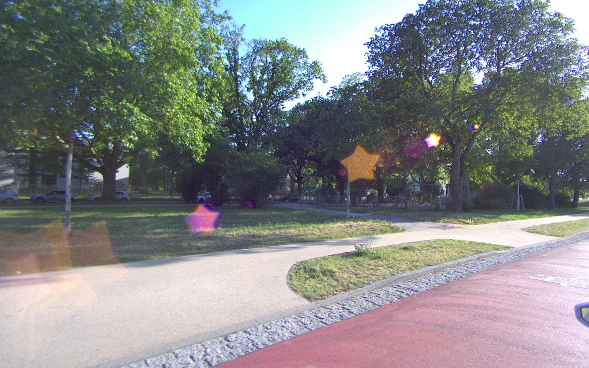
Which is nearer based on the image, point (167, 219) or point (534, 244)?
point (534, 244)

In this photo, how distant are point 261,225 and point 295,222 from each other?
1623mm

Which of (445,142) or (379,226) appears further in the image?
(445,142)

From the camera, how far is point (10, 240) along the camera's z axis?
24.3 ft

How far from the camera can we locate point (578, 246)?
924 cm

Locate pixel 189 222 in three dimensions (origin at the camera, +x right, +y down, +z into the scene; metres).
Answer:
(-4.59, 1.48, 12.91)

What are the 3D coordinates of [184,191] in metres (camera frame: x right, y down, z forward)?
(-11.18, 0.48, 30.14)

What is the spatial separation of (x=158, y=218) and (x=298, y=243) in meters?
8.04

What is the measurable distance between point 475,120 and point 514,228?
17.1ft

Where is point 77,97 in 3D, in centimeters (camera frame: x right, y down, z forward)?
(-573, -223, 790)

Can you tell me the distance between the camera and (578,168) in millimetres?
36142

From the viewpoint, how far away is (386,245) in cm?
846

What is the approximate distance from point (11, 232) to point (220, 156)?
15267 mm

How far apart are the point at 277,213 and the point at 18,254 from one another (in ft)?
41.3

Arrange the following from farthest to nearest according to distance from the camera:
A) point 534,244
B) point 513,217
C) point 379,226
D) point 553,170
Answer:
point 553,170, point 513,217, point 379,226, point 534,244

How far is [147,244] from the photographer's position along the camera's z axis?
7.36 m

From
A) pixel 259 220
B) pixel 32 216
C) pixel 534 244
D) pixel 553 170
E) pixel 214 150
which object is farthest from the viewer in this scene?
pixel 553 170

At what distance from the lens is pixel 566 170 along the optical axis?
36.6 m

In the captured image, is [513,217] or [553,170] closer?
[513,217]

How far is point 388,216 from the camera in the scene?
16948mm

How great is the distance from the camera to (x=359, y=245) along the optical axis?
8.47 m

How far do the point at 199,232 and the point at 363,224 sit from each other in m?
6.42

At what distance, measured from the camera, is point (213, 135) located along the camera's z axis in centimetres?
2655
